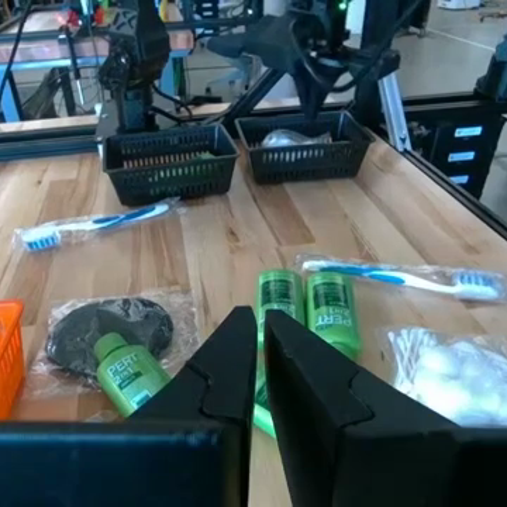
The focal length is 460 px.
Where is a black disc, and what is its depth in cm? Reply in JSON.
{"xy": [134, 317], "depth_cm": 36.6}
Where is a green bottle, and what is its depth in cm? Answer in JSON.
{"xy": [134, 378], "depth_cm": 29.6}
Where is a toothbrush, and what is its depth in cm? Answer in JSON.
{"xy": [475, 283], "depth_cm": 37.5}
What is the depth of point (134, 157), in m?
0.606
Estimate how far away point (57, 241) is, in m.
0.479
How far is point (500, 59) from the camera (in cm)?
71.2
